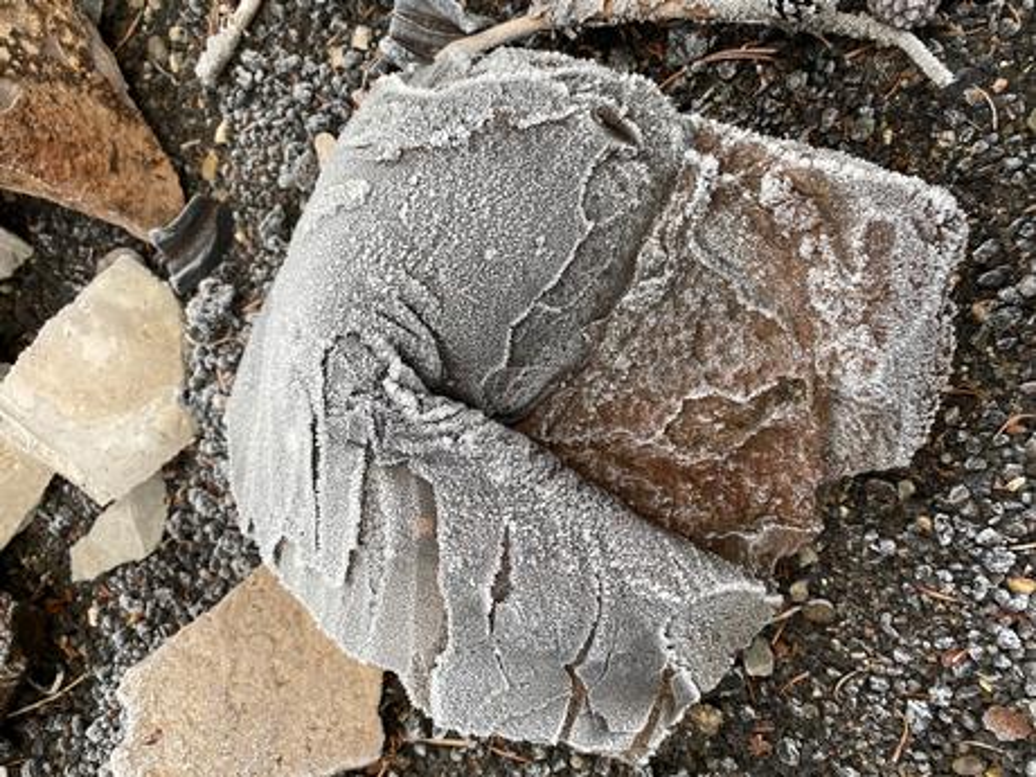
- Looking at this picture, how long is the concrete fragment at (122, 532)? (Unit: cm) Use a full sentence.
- The span of the concrete fragment at (122, 532) along its longest direction is 4.1 centimetres.
